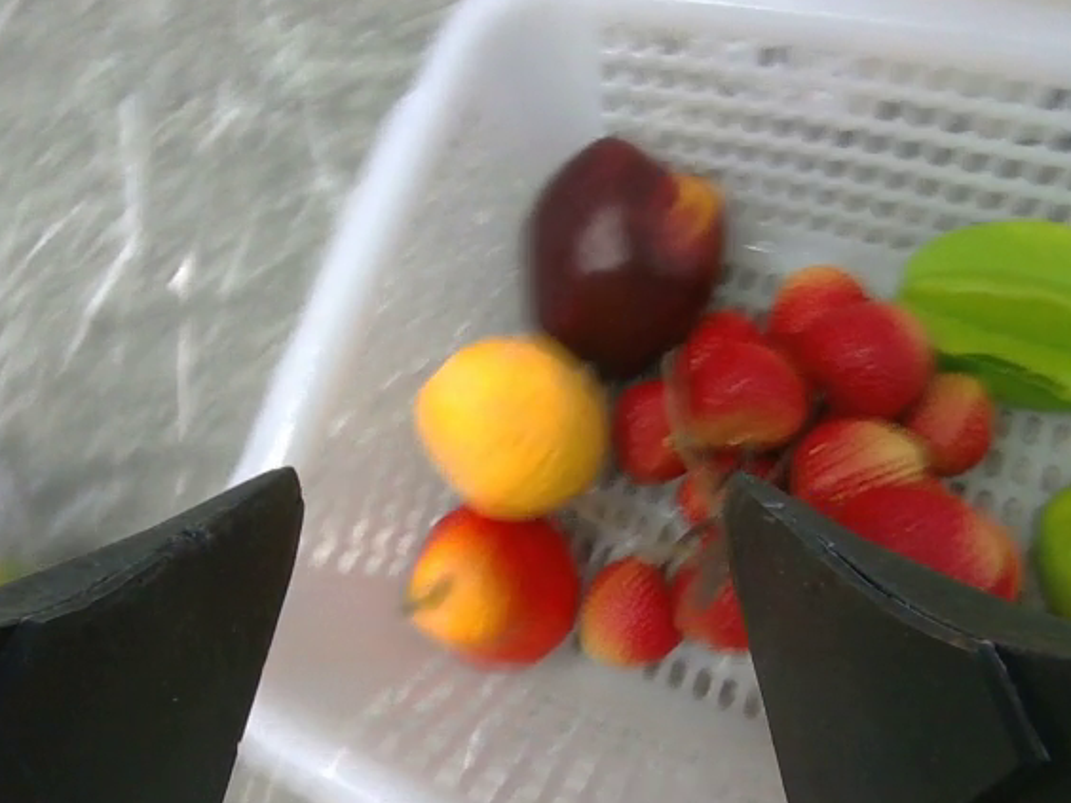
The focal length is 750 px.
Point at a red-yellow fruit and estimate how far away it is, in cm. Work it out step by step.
Pixel: (847, 456)
Edges: (790, 481), (911, 436)
Size in pixels = √((911 − 790)² + (481 − 436)²) = 129 px
Physical size ≈ 3.7 cm
Distance from the camera = focal length × physical size ÷ size in pixels = 750 × 3.7 ÷ 129 = 21.5 cm
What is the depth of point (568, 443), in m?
0.244
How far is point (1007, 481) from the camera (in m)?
0.272
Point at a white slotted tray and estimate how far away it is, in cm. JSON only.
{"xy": [864, 124], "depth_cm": 24.5}
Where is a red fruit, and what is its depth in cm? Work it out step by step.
Pixel: (952, 414)
Edges: (930, 383), (978, 460)
Size in pixels = √((978 − 930)² + (460 − 383)²) = 91 px
Physical size ≈ 3.0 cm
Distance from the camera = focal length × physical size ÷ size in pixels = 750 × 3.0 ÷ 91 = 24.7 cm
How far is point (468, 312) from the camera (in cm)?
27.6
